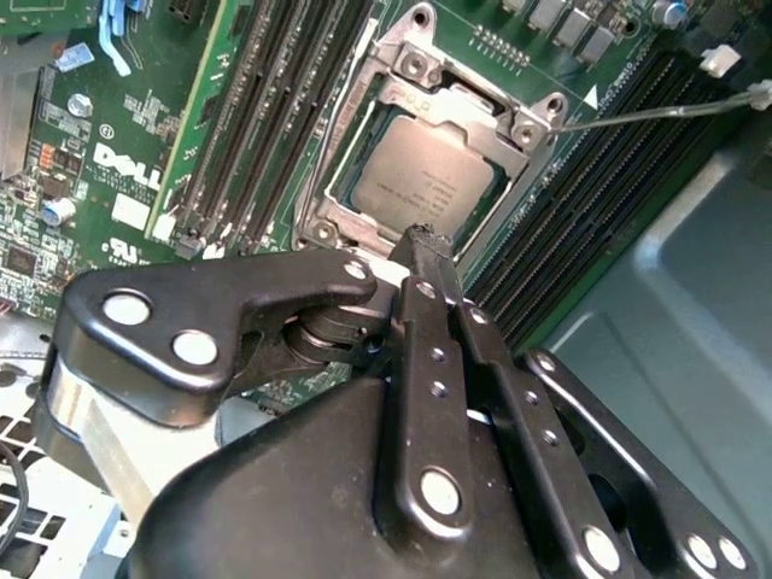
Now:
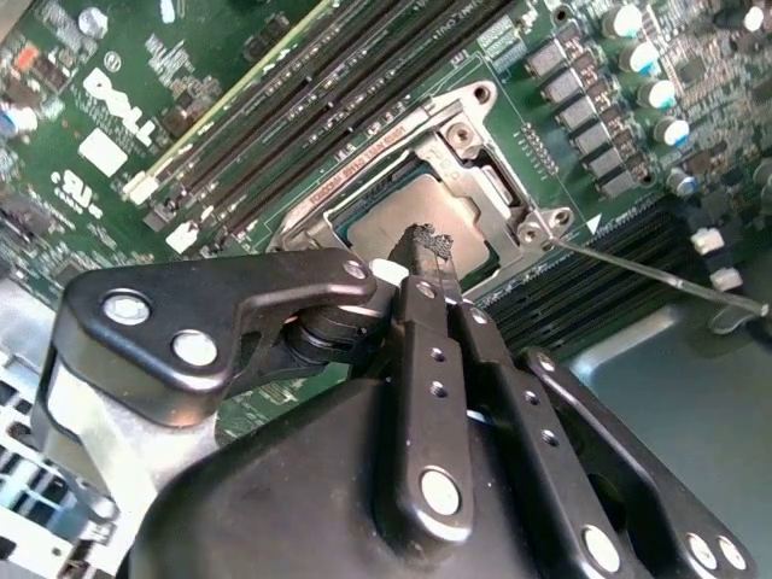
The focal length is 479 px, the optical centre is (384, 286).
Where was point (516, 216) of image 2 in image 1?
[506, 122]
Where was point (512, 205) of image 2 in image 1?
[496, 113]
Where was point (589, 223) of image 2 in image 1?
[587, 99]
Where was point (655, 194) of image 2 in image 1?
[647, 39]
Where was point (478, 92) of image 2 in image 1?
[417, 17]
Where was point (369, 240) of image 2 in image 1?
[373, 199]
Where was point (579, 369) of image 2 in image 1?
[643, 255]
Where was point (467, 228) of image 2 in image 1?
[460, 152]
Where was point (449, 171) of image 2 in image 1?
[418, 104]
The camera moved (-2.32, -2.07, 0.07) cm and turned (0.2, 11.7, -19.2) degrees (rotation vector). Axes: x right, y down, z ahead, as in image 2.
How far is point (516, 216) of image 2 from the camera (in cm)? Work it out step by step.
In image 1: (506, 122)
Lens distortion: small
With the camera's turn undone = (506, 122) rotated by (-0.2, -11.7, 19.2) degrees = (452, 162)
Disparity in x = 452 - 516 = -64 px
Pixels from centre = 452 - 384 = 68 px
Depth = (focal length * move right - pixels from centre * move ahead) / disparity = (479 * (-2.32) - 68 * 0.07) / (-64) = (-1111.28 - 4.76) / (-64) = -1116.04 / (-64) = 17.4 cm
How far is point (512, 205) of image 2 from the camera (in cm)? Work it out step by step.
In image 1: (496, 113)
Lens distortion: small
With the camera's turn undone = (496, 113) rotated by (-0.2, -11.7, 19.2) degrees = (446, 150)
Disparity in x = 446 - 512 = -66 px
Pixels from centre = 446 - 384 = 62 px
Depth = (focal length * move right - pixels from centre * move ahead) / disparity = (479 * (-2.32) - 62 * 0.07) / (-66) = (-1111.28 - 4.34) / (-66) = -1115.62 / (-66) = 16.9 cm
